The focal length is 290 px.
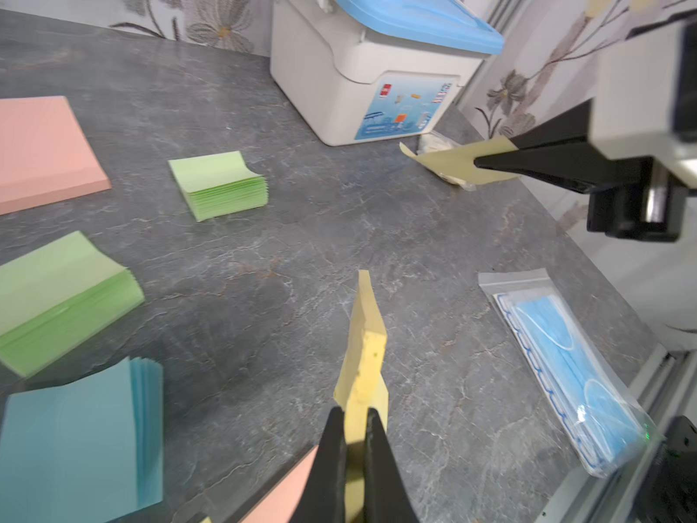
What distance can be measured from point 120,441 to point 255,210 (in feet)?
0.725

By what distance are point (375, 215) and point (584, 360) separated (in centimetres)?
32.3

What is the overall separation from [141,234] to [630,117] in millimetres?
331

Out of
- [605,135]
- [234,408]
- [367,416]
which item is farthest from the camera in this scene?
[234,408]

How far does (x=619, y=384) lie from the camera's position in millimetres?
364

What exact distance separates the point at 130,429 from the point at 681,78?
276mm

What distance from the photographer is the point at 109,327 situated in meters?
0.219

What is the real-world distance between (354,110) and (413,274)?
0.226 metres

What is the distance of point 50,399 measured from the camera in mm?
176

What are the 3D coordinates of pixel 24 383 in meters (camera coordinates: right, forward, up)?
(-0.205, 0.188, -0.072)

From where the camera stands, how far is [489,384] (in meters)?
0.320

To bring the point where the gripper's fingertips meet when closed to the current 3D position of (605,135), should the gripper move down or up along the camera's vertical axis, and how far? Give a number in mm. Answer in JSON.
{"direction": "up", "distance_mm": 95}

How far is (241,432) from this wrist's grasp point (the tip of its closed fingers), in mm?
159

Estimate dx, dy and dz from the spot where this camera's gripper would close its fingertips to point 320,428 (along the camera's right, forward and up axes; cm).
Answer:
(-2.4, 14.0, -7.6)

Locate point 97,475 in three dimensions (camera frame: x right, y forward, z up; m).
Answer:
(-0.135, 0.160, -0.108)

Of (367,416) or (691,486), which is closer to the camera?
(367,416)

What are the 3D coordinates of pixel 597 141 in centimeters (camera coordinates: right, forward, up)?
(9.9, 11.4, 4.5)

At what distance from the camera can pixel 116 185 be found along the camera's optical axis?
0.282 m

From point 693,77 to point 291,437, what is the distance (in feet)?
0.885

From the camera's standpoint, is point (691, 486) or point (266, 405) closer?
point (266, 405)

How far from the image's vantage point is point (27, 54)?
0.325 m

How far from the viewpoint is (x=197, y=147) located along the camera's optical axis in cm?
34.5

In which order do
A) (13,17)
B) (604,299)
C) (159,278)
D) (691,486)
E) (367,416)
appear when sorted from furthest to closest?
1. (604,299)
2. (13,17)
3. (691,486)
4. (159,278)
5. (367,416)

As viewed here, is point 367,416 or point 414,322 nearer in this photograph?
point 367,416

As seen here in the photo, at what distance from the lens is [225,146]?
0.362 metres

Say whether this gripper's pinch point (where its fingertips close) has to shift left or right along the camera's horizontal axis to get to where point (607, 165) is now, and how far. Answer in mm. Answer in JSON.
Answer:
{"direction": "right", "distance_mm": 137}

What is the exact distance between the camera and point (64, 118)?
257 millimetres
